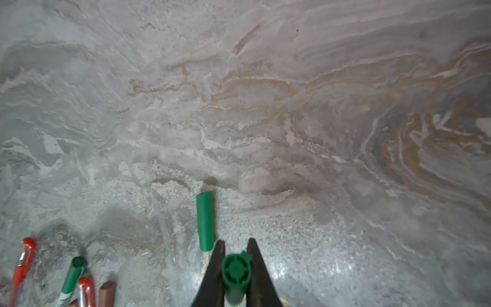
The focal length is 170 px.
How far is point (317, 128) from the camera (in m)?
0.112
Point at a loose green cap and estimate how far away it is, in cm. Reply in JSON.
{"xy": [205, 220], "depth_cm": 13.0}
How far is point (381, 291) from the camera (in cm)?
10.5
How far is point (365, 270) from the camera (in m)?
0.107
